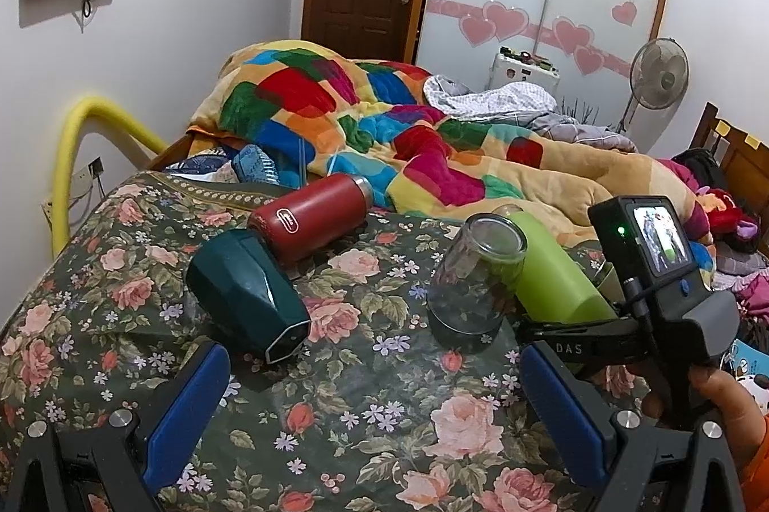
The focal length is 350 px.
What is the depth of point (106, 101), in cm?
90.4
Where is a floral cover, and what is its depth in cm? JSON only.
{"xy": [352, 448], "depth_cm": 20.9}
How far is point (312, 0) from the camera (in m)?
2.271
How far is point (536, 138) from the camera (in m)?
0.751
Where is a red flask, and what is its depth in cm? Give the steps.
Location: (312, 221)
Edge pixels: (299, 188), (330, 242)
Span in pixels = √((330 − 299)² + (242 − 188)²) = 62 px
Real span ≈ 5.8 cm
Depth = focal length × real span / span in pixels = 350 × 5.8 / 62 = 32.7 cm
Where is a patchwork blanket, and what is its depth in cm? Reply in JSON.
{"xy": [374, 119], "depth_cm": 83.6}
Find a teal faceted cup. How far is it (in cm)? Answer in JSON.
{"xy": [249, 297], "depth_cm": 22.3}
